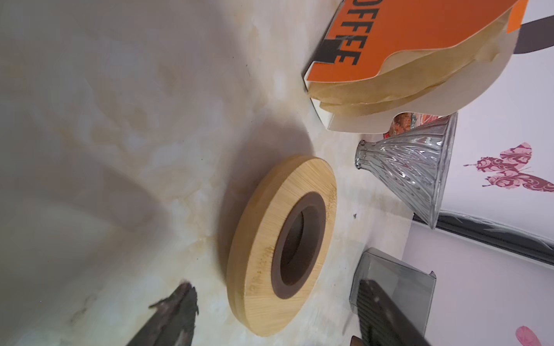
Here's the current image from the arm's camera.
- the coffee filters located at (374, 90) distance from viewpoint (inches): 6.5
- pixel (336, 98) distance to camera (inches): 6.7
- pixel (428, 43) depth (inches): 5.6
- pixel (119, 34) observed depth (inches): 3.1
